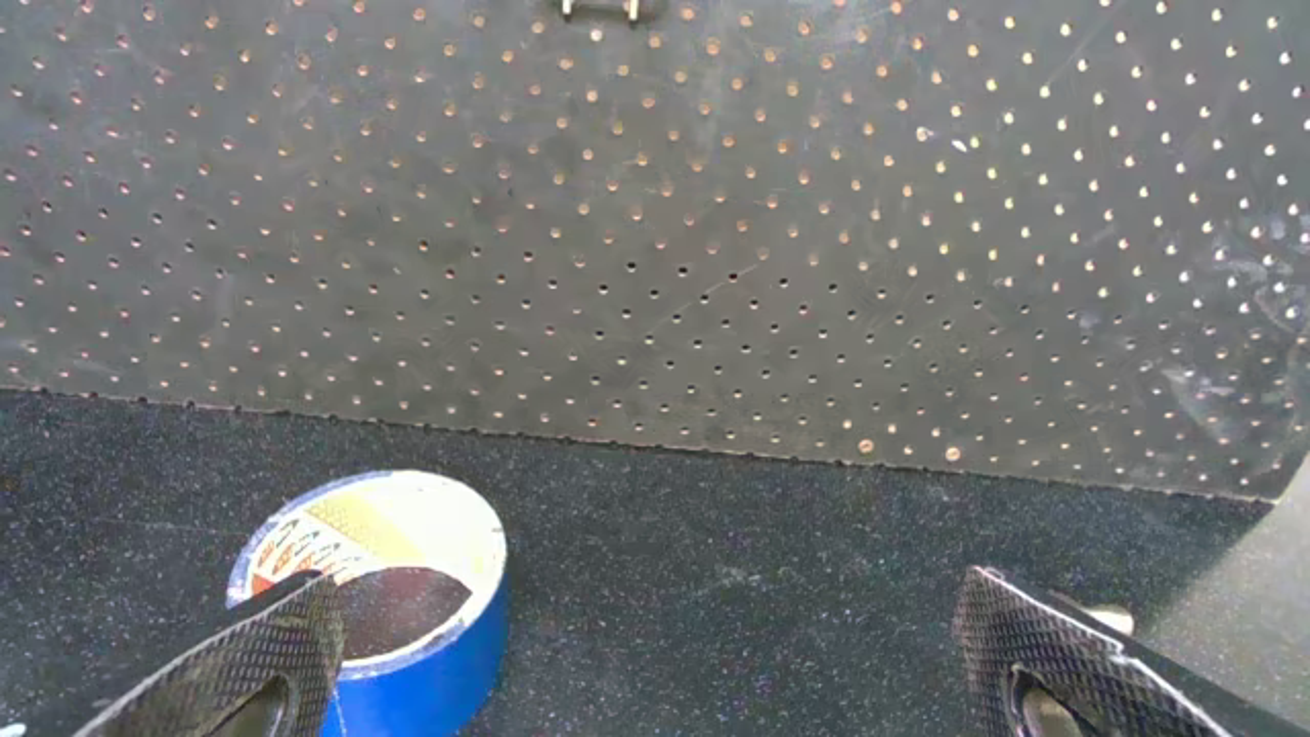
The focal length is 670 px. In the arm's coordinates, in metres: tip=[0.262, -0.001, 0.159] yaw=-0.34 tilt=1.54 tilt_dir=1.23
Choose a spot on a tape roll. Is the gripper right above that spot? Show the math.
Tape roll: pixel (398, 533)
Spot straight below the gripper: below the picture
Offset right in the picture ≈ -0.094 m
Offset up in the picture ≈ 0.136 m
Picture right, in the arm's axes = (cos(yaw), sin(yaw)) = (cos(-0.34), sin(-0.34)) = (0.943, -0.333)
Picture up, in the arm's axes = (-sin(yaw), cos(yaw)) = (0.333, 0.943)
Move = offset right · picture right + offset up · picture up = -0.094 · (0.943, -0.333) + 0.136 · (0.333, 0.943) = (-0.043, 0.160) m
Target = tip + move = (0.262, -0.001) + (-0.043, 0.160) = (0.219, 0.159) m
Length of the move = √((-0.043)² + 0.160²) = 0.166 m
Lined up (within 0.02 m)? 0.166 ≥ 0.02, so no
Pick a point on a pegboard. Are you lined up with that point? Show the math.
Pegboard: pixel (889, 232)
Spot straight below the gripper: below the picture
Offset right in the picture ≈ 0.115 m
Offset up in the picture ≈ 0.250 m
Picture right, in the arm's axes = (cos(yaw), sin(yaw)) = (cos(-0.34), sin(-0.34)) = (0.943, -0.333)
Picture up, in the arm's axes = (-sin(yaw), cos(yaw)) = (0.333, 0.943)
Move = offset right · picture right + offset up · picture up = 0.115 · (0.943, -0.333) + 0.250 · (0.333, 0.943) = (0.192, 0.197) m
Target = tip + move = (0.262, -0.001) + (0.192, 0.197) = (0.454, 0.196) m
Length of the move = √(0.192² + 0.197²) = 0.275 m
Lined up (within 0.02 m)? 0.275 ≥ 0.02, so no
